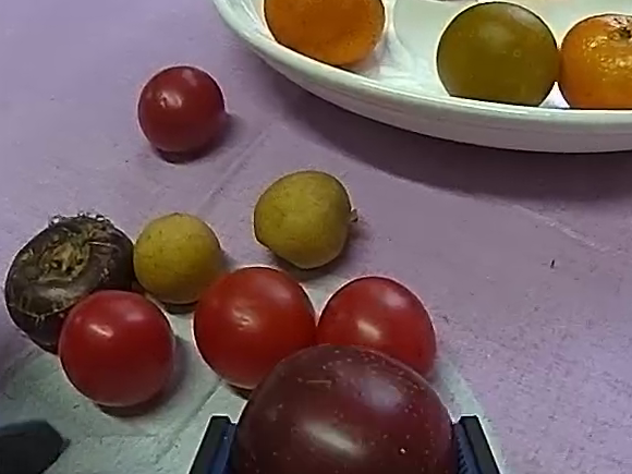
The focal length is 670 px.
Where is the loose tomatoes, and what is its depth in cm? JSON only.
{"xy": [254, 325], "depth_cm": 15.3}
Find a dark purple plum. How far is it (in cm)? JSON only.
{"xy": [343, 470], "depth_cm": 10.1}
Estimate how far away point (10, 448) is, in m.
0.14
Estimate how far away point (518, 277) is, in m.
0.18
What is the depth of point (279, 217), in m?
0.18
